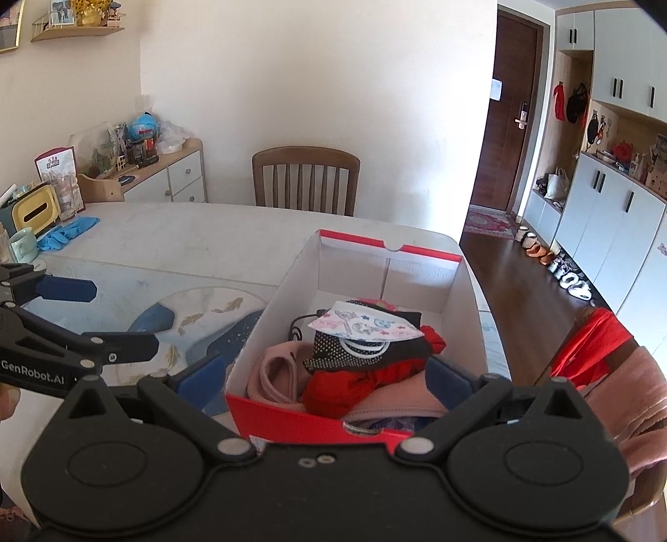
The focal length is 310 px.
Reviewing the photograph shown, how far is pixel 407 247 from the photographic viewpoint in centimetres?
38.6

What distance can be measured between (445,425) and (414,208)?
118.1cm

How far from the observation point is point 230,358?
319 mm

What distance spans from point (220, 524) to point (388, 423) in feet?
0.689

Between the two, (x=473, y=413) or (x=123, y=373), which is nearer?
(x=473, y=413)

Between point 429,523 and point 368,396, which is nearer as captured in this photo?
point 429,523

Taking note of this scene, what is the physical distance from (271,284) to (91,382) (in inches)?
14.88

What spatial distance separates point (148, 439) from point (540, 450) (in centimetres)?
8.4

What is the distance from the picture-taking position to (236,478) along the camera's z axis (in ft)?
0.153

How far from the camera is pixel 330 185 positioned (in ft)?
3.633

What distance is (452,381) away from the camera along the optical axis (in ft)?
0.330

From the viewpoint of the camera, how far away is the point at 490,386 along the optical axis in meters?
0.081

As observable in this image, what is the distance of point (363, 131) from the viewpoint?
101.4 cm

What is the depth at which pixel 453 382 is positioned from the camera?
0.101 metres

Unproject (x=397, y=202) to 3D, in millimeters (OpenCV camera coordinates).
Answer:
(219, -336, 1153)

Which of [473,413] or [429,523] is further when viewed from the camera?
[473,413]

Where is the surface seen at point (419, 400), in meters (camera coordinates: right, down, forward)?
(0.062, 0.088, 0.228)

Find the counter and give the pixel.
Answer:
(175, 234)
